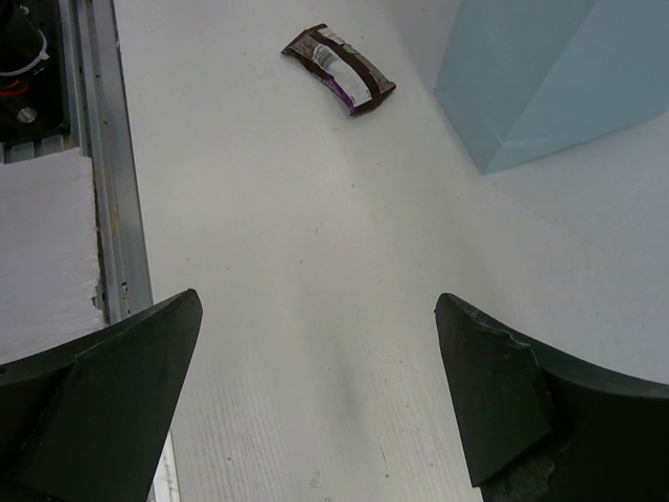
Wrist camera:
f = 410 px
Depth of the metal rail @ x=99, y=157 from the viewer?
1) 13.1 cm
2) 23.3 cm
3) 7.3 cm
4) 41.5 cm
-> 4) 41.5 cm
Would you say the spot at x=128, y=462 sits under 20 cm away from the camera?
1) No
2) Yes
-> 2) Yes
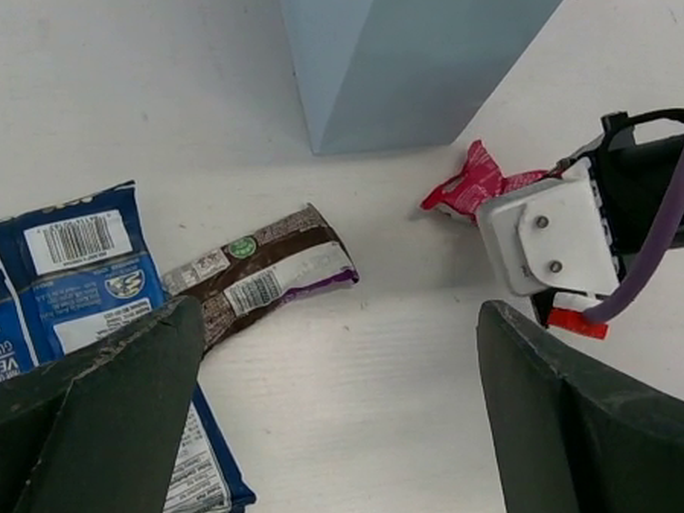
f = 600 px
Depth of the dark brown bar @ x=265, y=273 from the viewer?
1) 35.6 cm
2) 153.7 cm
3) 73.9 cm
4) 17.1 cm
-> 1) 35.6 cm
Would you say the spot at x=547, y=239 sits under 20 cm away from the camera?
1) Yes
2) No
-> 2) No
